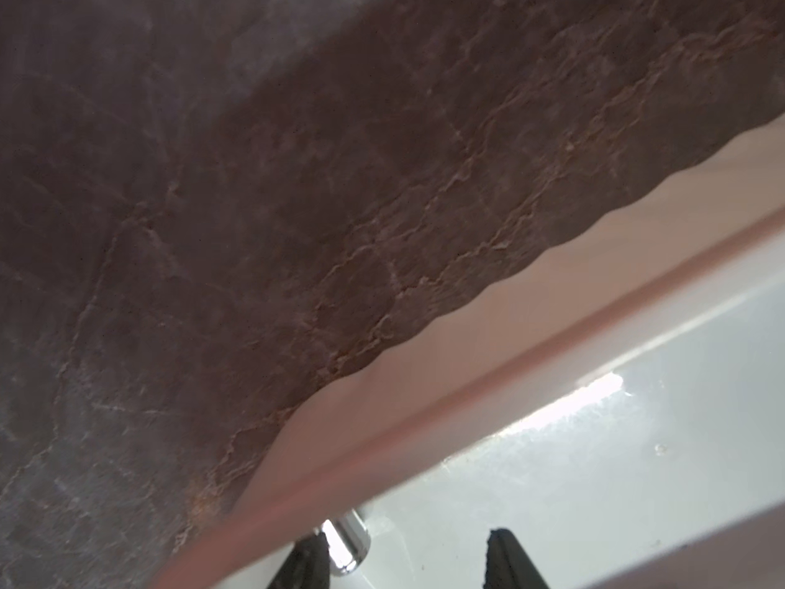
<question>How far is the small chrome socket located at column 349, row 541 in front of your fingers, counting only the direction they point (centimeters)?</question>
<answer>1.9</answer>
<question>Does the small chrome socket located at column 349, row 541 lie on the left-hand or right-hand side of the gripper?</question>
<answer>left</answer>
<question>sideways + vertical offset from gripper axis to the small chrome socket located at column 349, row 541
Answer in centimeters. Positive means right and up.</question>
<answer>-1.6, -2.2</answer>
